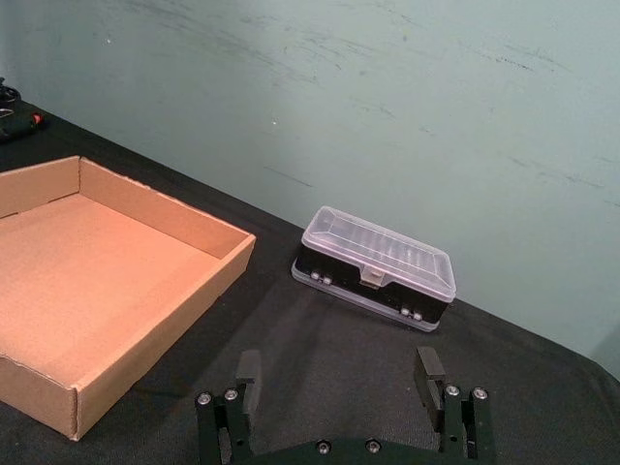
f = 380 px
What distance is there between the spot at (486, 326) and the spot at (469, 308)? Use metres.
0.028 metres
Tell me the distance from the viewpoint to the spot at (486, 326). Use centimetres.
42.0 centimetres
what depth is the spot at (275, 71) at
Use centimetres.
69.4 centimetres
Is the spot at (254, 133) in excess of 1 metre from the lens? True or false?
False
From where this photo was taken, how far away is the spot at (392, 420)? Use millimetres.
272 millimetres
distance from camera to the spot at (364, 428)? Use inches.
10.2 inches
